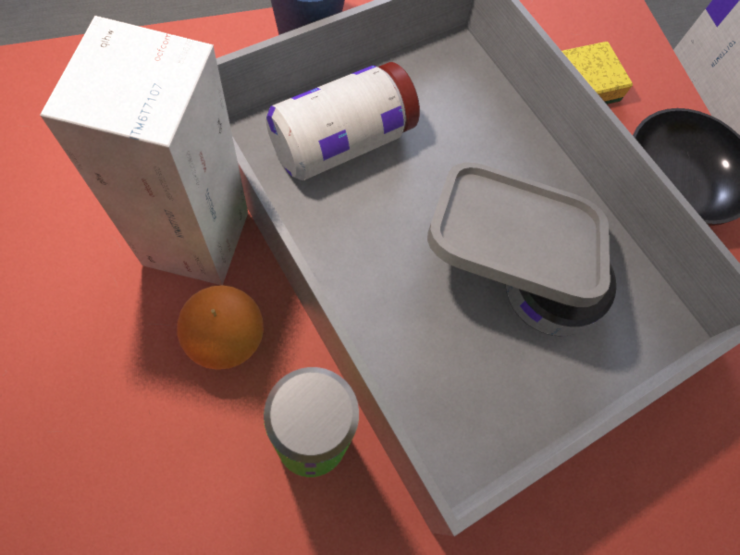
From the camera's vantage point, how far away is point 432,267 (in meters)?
0.508

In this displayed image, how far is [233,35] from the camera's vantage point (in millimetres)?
586

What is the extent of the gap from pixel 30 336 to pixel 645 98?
2.011 ft

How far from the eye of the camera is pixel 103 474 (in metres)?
0.425

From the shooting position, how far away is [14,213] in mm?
494

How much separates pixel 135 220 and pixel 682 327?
1.481ft

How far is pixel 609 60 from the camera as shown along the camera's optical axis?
1.920ft

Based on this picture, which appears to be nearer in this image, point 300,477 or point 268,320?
point 300,477

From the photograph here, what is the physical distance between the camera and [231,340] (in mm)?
418

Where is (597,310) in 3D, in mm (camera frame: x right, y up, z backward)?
(181, -26, -469)

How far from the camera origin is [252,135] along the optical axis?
1.775ft

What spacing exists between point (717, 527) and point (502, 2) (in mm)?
481

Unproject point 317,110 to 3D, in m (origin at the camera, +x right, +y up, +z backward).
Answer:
(-0.042, 0.136, -0.477)

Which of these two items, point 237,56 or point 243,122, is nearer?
point 237,56

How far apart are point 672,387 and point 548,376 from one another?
0.095m

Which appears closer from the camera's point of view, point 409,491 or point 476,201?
point 409,491

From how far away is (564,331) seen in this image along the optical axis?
478 mm

